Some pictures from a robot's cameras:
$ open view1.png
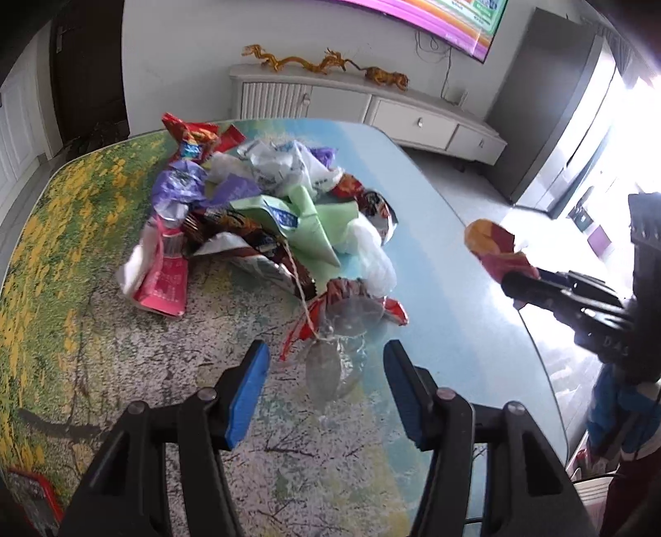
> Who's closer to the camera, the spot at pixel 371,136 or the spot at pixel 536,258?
The spot at pixel 371,136
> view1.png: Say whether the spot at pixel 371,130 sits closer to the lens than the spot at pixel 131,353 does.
Nope
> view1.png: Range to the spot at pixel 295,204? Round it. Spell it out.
Eighteen centimetres
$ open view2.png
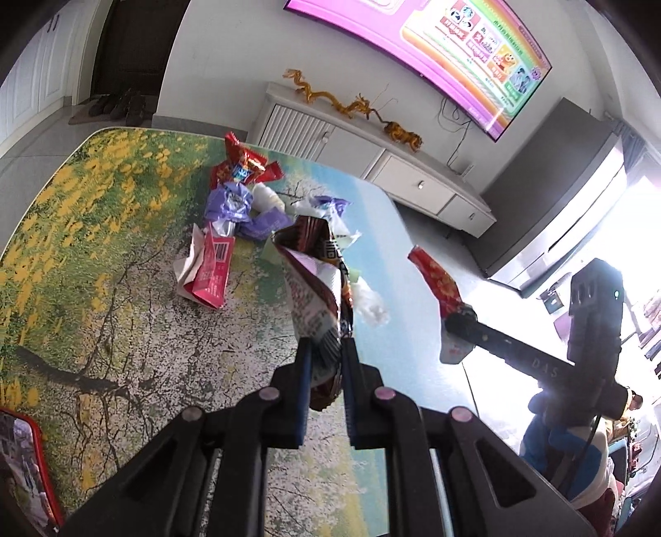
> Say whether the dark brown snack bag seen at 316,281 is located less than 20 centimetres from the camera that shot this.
Yep
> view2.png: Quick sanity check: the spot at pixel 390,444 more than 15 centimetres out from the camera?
Nope
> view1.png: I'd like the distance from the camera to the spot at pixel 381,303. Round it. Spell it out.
Fifteen centimetres
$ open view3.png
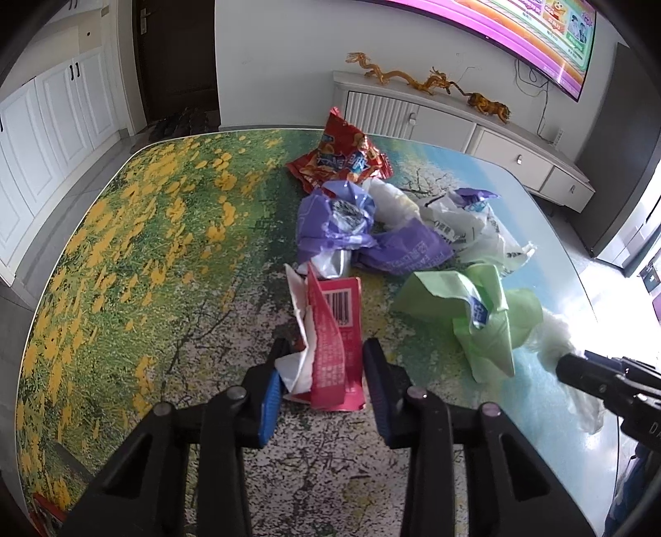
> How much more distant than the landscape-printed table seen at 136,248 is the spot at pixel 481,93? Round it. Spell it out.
Seventy-three centimetres
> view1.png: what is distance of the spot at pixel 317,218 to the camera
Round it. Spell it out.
Eighteen centimetres
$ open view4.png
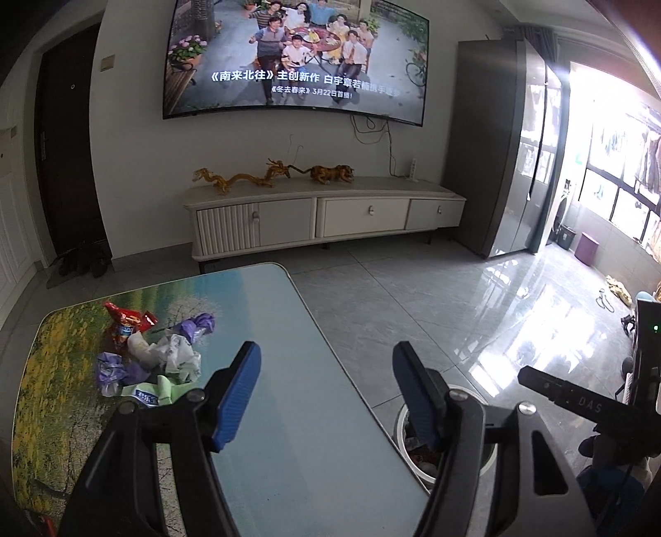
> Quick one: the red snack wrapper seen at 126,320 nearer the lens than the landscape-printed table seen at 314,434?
Nope
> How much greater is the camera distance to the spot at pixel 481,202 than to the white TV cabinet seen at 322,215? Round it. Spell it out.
Twenty-seven centimetres
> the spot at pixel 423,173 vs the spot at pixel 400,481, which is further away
The spot at pixel 423,173
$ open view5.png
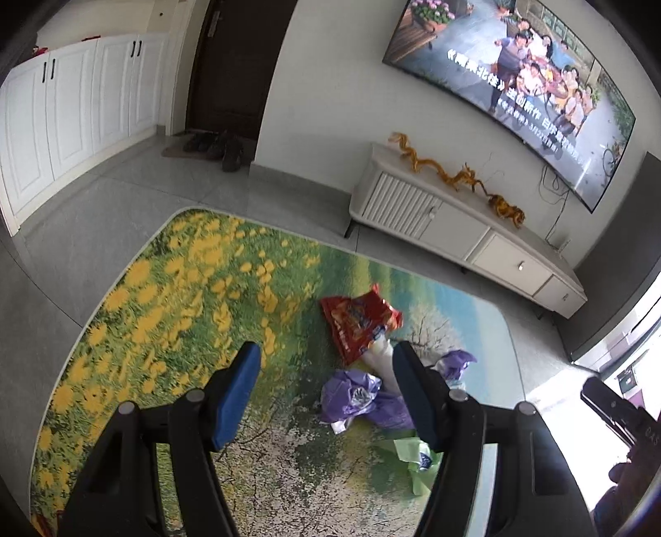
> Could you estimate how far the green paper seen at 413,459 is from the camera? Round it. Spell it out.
Fifteen centimetres
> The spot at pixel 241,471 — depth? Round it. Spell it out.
Fifteen centimetres
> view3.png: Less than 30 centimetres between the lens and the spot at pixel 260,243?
Yep
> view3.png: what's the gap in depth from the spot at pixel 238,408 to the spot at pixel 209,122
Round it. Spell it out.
One hundred seventeen centimetres
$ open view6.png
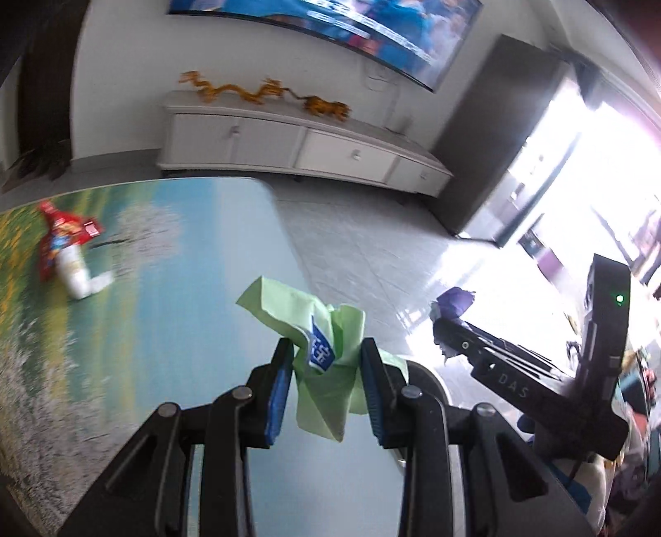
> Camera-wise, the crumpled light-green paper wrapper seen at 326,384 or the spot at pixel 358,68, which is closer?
The crumpled light-green paper wrapper seen at 326,384
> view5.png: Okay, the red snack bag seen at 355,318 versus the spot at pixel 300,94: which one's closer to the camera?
The red snack bag seen at 355,318
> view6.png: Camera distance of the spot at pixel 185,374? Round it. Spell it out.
Eighteen centimetres
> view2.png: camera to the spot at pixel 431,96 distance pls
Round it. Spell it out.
One hundred thirteen centimetres
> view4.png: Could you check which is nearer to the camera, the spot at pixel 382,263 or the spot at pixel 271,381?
The spot at pixel 271,381
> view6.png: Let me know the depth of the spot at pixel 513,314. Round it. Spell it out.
One hundred forty-six centimetres
